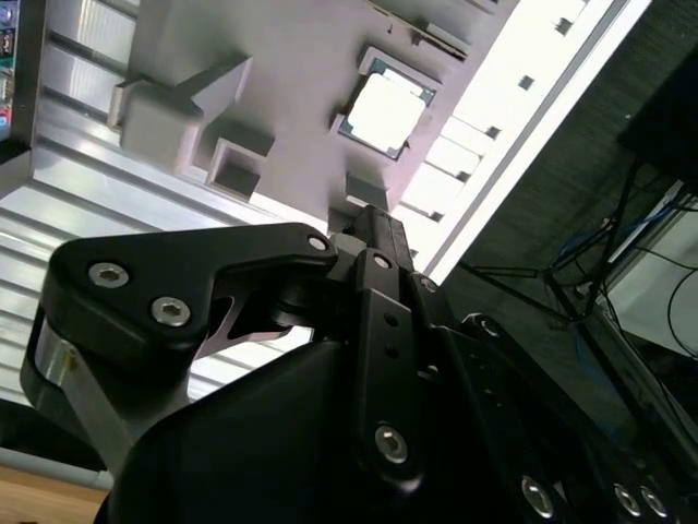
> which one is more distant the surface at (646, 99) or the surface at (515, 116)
the surface at (646, 99)
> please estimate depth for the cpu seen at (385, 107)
approx. 11.5 inches
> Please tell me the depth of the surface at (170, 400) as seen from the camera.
approx. 2.9 inches
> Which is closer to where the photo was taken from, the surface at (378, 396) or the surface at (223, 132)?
the surface at (378, 396)
